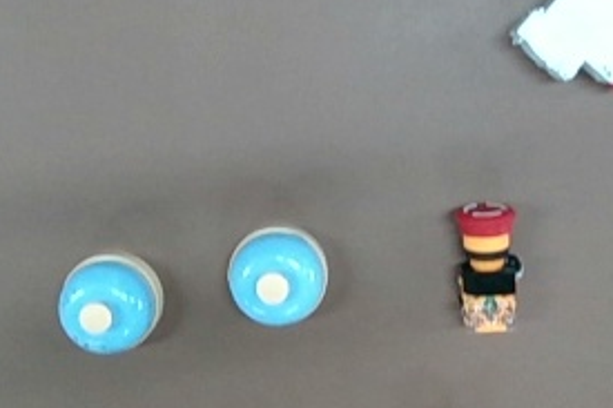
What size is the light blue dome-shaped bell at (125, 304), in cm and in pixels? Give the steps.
Actual size ~ 6.1 cm
Endpoints: (59, 304), (161, 304)
Size in the image = 161 - 59 = 102 px
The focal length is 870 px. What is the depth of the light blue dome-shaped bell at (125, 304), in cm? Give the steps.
Distance from the camera = focal length * actual size / size in the image = 870 * 6.1 / 102 = 52.0 cm
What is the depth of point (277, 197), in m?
0.557
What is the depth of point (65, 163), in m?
0.556
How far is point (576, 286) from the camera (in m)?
0.561
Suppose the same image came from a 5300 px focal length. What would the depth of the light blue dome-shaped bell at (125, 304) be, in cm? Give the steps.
Distance from the camera = focal length * actual size / size in the image = 5300 * 6.1 / 102 = 317.0 cm
